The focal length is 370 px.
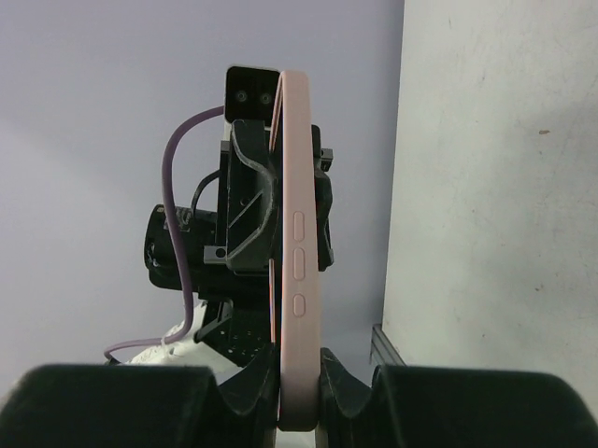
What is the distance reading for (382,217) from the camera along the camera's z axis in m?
0.671

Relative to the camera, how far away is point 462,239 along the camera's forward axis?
0.403 metres

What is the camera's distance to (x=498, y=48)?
345 mm

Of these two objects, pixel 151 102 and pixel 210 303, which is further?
pixel 151 102

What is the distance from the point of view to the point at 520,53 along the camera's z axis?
1.032 ft

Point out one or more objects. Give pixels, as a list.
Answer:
- case (296, 204)

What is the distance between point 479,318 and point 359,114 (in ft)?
1.277

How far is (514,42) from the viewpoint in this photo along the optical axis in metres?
0.323

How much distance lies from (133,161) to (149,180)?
4.1 cm

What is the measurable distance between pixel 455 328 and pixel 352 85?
1.357 ft

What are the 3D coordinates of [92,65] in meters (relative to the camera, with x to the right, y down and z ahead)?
(-0.330, -0.253, 0.586)

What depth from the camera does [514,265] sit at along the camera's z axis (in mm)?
319

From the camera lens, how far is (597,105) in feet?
0.790

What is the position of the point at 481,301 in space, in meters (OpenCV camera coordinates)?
(0.184, 0.079, 0.365)

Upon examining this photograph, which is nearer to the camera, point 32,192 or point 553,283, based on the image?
point 553,283

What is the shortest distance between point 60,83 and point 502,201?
65.1 centimetres

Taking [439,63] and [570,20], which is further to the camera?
[439,63]

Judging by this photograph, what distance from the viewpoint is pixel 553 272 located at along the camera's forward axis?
0.902 feet
